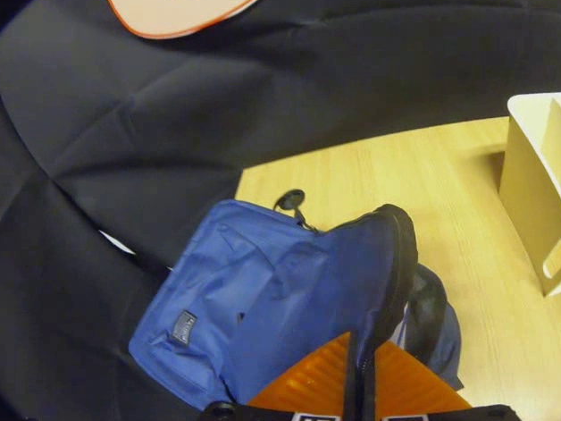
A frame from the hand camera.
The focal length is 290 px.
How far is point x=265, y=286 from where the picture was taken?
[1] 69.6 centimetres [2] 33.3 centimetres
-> [2]
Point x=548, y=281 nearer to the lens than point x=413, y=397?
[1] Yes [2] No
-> [2]
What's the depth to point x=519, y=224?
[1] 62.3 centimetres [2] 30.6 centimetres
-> [2]
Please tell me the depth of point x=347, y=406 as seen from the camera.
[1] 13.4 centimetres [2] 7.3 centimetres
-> [2]
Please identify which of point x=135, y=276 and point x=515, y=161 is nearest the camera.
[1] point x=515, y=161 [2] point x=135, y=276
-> [1]
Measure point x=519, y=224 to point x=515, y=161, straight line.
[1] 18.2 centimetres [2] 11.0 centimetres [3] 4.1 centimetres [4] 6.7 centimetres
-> [2]
